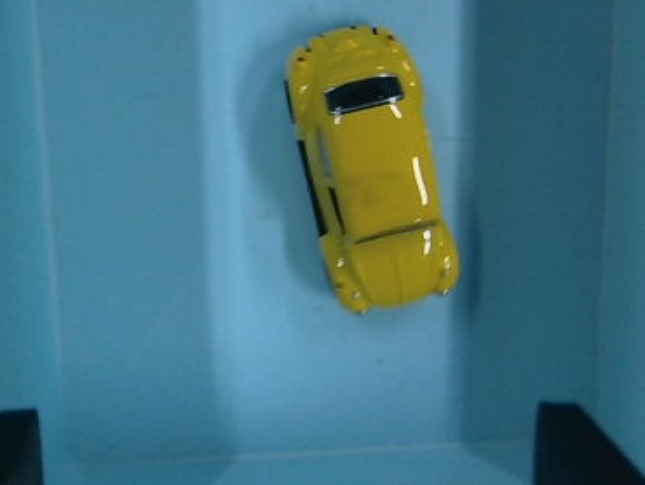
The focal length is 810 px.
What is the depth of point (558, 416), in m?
0.137
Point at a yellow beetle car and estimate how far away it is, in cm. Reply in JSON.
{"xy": [353, 88], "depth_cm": 27.1}
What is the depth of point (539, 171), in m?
0.316
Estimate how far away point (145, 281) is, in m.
0.313
